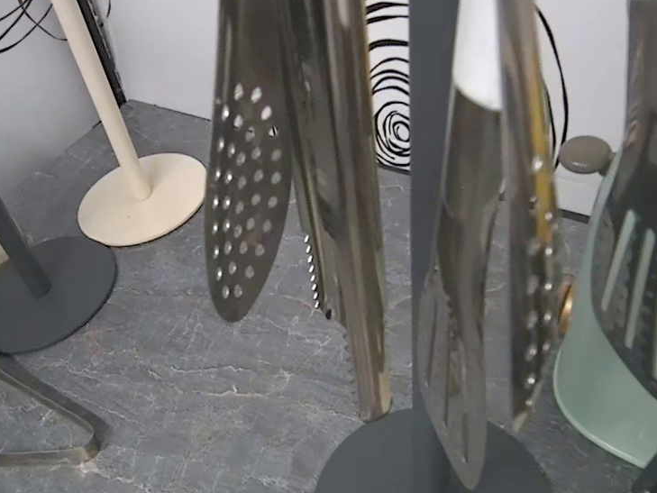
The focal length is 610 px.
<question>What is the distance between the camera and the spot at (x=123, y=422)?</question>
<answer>42.3 centimetres</answer>
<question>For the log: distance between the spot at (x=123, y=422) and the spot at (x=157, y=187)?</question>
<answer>27.2 centimetres</answer>
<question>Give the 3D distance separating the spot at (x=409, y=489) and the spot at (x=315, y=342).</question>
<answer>13.5 centimetres</answer>
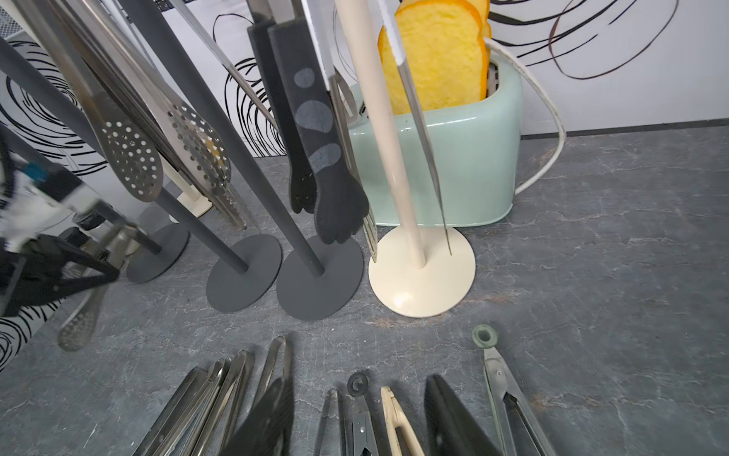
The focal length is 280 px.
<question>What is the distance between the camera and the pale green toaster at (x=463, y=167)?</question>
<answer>30.9 centimetres</answer>
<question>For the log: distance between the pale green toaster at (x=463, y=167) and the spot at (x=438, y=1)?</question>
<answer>14.7 centimetres</answer>
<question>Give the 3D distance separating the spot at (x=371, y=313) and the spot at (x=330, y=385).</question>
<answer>9.0 centimetres</answer>
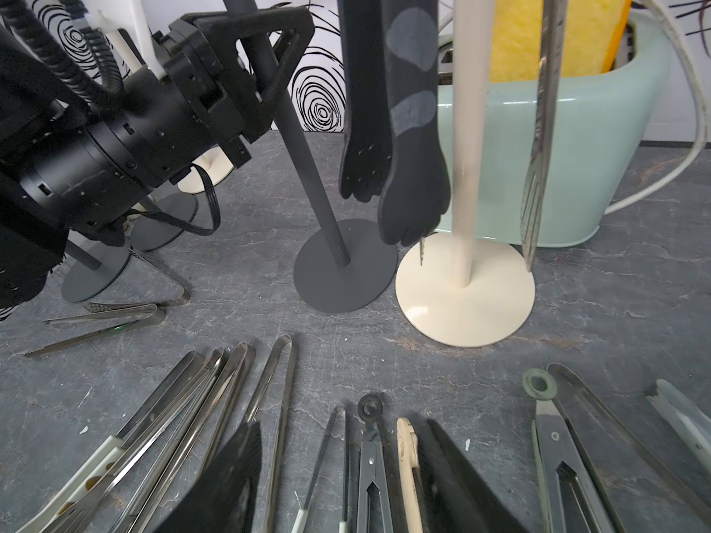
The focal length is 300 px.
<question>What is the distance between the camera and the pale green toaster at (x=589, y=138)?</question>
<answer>23.2 centimetres</answer>
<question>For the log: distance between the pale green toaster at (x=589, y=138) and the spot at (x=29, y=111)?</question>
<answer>35.5 centimetres</answer>
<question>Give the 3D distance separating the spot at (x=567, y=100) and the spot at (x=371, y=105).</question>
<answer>16.2 centimetres</answer>
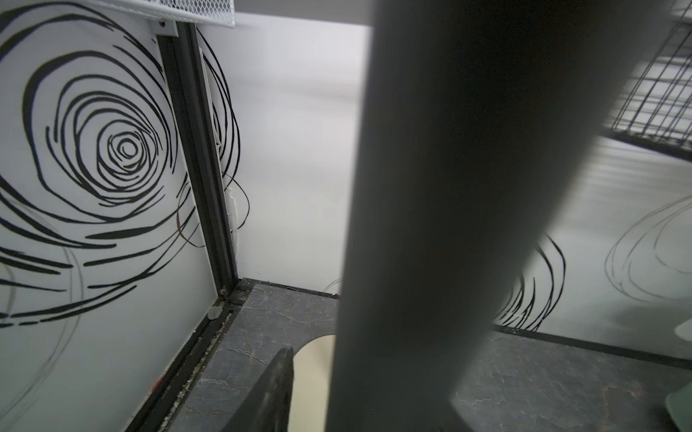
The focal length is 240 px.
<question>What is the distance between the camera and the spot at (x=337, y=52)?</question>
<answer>28.9 centimetres</answer>
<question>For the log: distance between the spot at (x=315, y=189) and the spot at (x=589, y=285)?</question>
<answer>46.9 centimetres</answer>
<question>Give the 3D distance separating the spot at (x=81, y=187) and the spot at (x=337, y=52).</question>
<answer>28.7 centimetres</answer>
